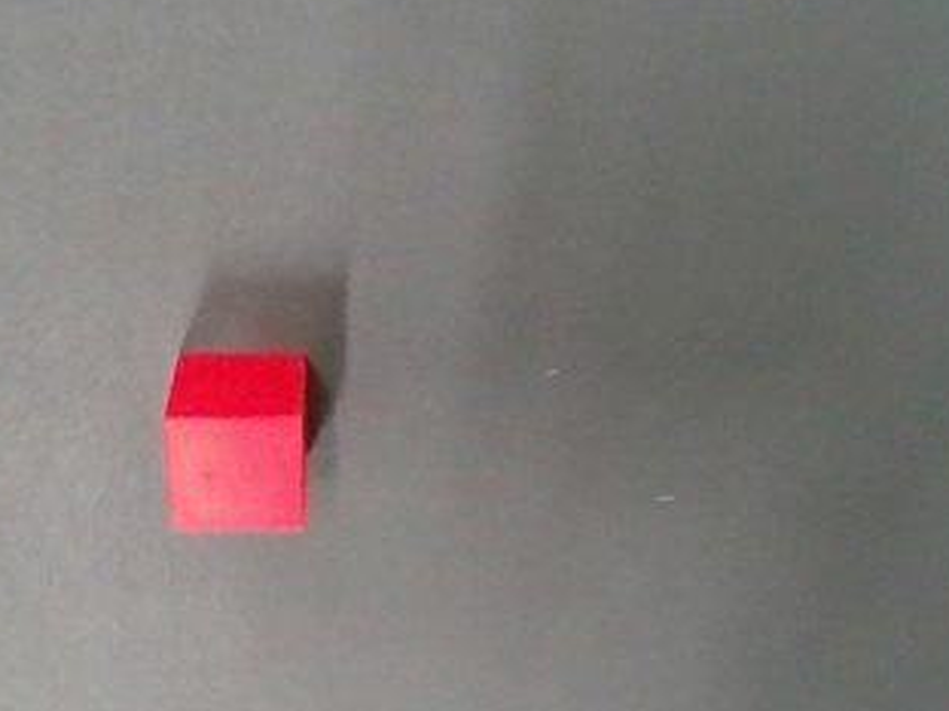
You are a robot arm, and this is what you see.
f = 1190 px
Question: how wide would u say the red cube at <239, 407> is
Answer: about 0.03 meters

